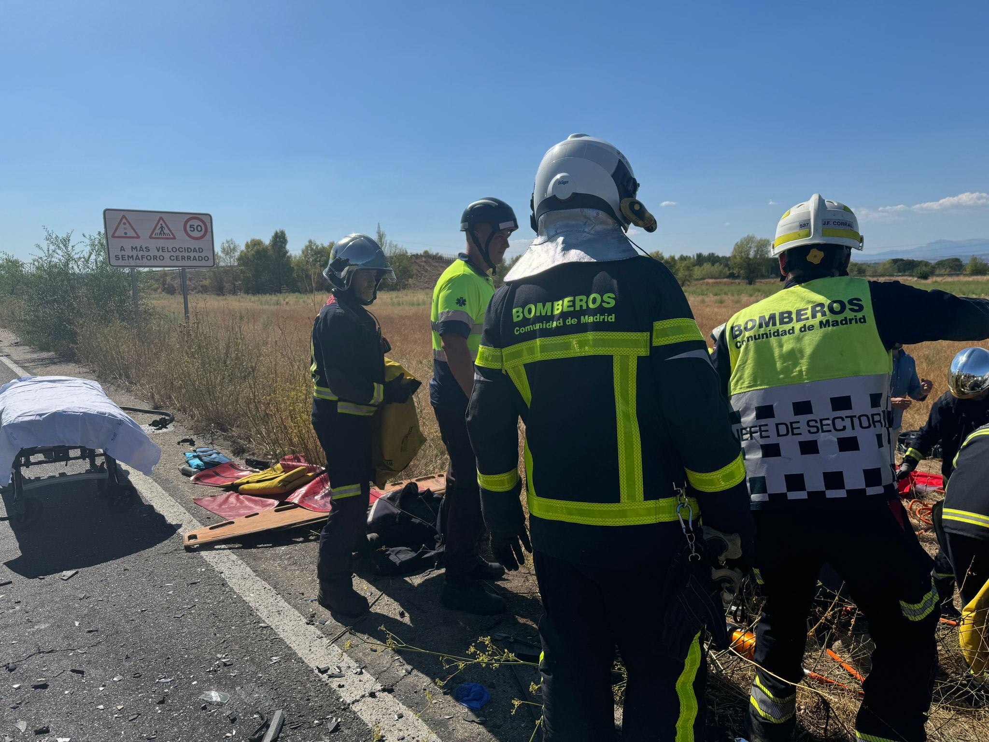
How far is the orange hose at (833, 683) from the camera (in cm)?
289.6
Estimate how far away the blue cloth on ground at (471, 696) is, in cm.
298.2
